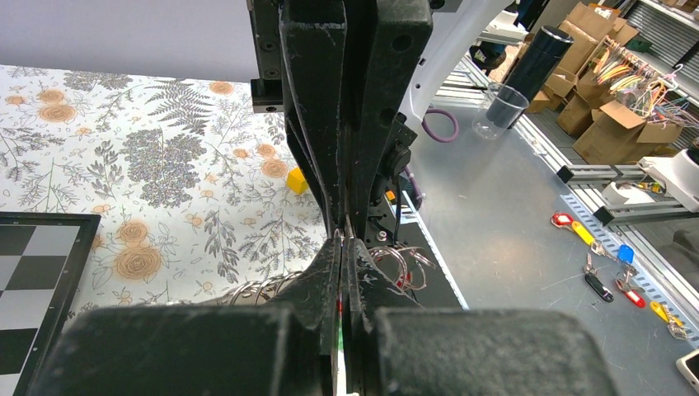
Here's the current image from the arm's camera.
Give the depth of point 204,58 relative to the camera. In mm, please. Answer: approx. 624 millimeters
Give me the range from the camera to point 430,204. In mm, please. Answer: approx. 562 millimeters
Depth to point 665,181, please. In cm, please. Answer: approx. 76.9 centimeters
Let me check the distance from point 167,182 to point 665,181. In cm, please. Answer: approx. 97.9 centimeters
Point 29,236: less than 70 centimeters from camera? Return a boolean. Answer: true
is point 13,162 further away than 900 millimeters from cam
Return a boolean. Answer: false
